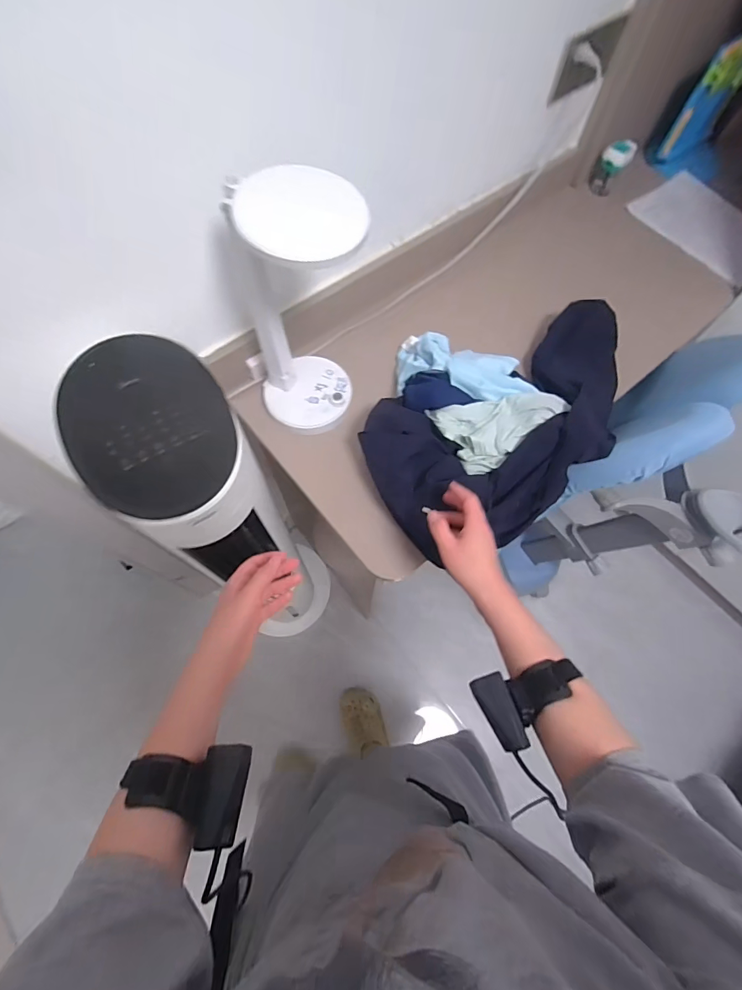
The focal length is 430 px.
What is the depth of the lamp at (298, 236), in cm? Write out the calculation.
Endpoints: (274, 165), (330, 426)
Actual span ≈ 36.3 cm
Apparent span = sqrt((330 - 274)^2 + (426 - 165)^2) = 267 px
Distance = focal length * actual span / apparent span = 430 * 36.3 / 267 = 58.5 cm
